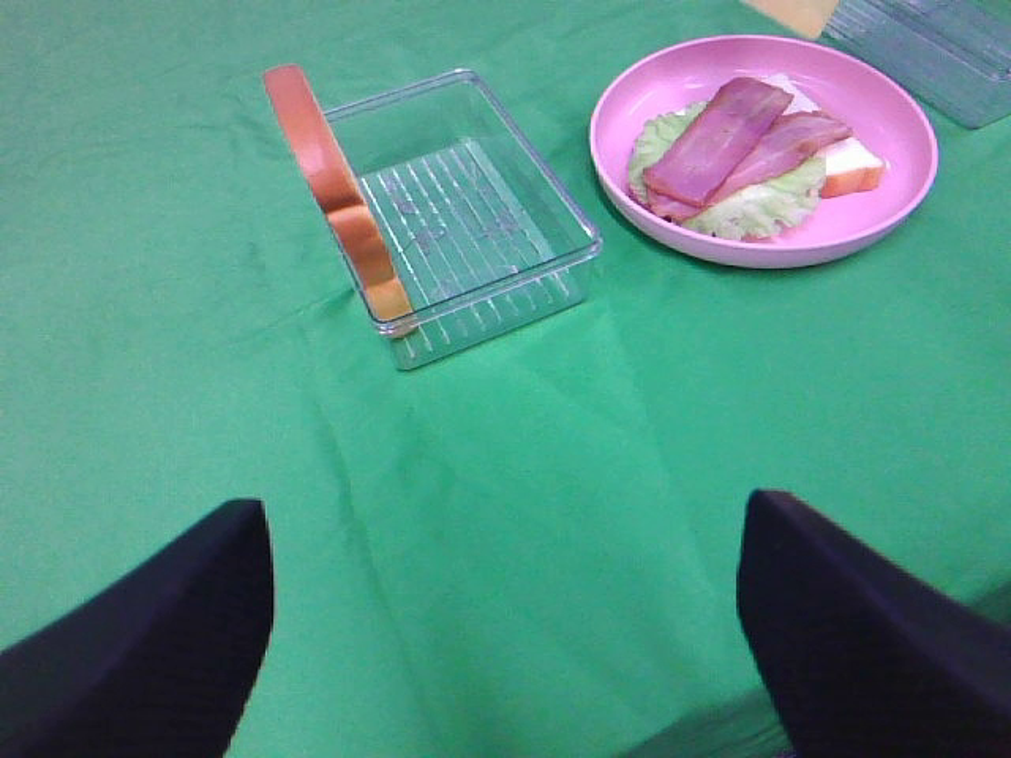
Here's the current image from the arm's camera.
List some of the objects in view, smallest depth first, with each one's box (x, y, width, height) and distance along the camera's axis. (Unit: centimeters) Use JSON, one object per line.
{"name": "lettuce leaf", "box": [627, 103, 199, 137], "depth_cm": 46.2}
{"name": "ham slice", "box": [646, 188, 54, 35], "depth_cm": 47.1}
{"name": "ham slice", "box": [709, 111, 142, 93], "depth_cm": 47.5}
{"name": "ham slice", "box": [643, 77, 150, 131], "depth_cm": 48.2}
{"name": "clear plastic basket", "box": [324, 69, 278, 301], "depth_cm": 49.7}
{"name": "pink plate", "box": [589, 35, 349, 233], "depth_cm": 51.9}
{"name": "clear plastic basket", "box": [825, 0, 186, 128], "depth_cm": 57.6}

